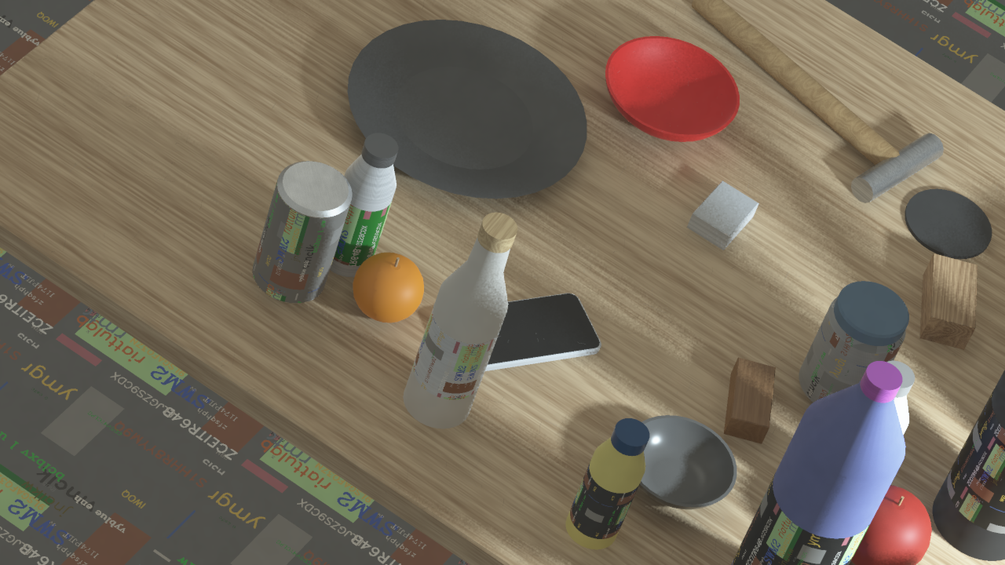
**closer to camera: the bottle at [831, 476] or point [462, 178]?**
the bottle at [831, 476]

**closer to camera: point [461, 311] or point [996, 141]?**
point [461, 311]

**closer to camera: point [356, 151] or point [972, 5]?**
point [356, 151]

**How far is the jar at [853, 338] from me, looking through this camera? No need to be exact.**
3.1 m

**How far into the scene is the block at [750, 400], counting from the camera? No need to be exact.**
3.1 m

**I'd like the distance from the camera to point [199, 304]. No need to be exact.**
3.0 m

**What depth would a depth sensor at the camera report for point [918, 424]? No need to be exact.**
3.1 m

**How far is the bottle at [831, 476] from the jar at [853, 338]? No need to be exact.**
0.3 m

